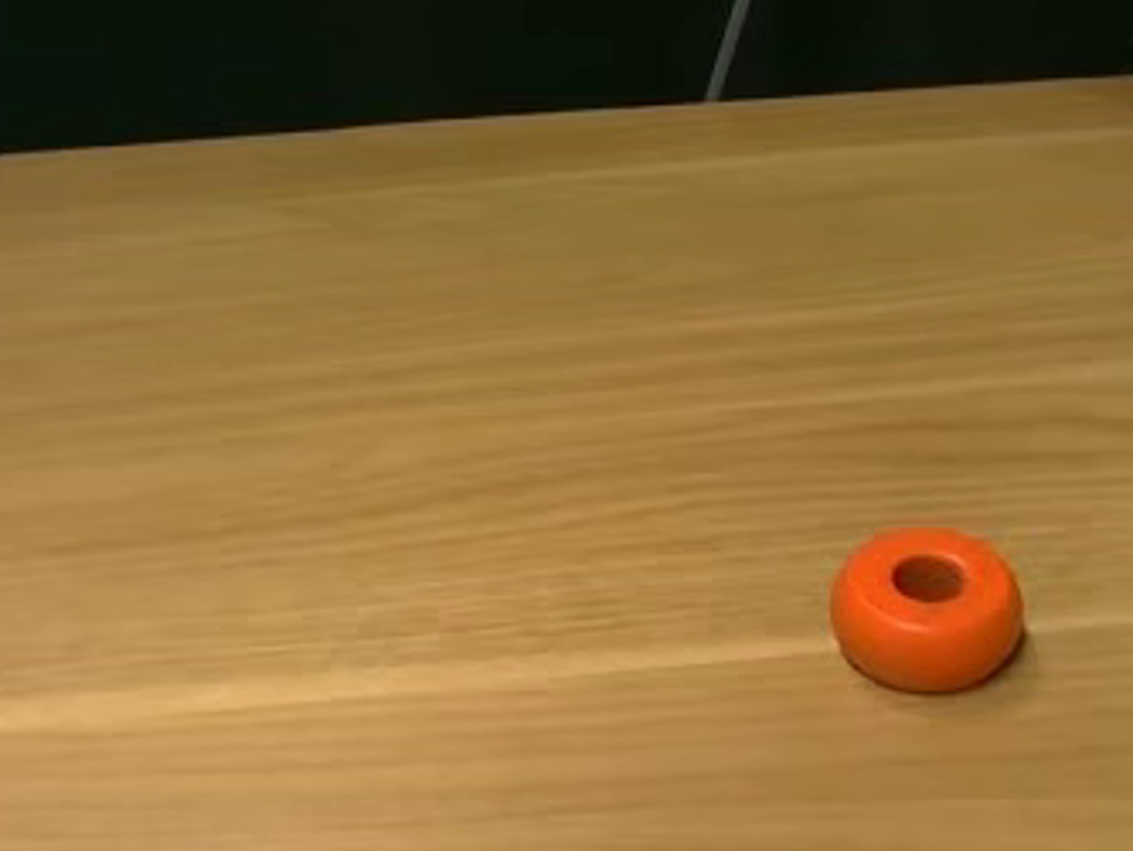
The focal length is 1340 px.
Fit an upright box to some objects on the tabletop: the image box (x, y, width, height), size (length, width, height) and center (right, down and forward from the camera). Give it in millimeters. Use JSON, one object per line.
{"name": "orange toy ring", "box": [830, 528, 194, 163], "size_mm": [39, 38, 20], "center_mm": [80, 45, 296]}

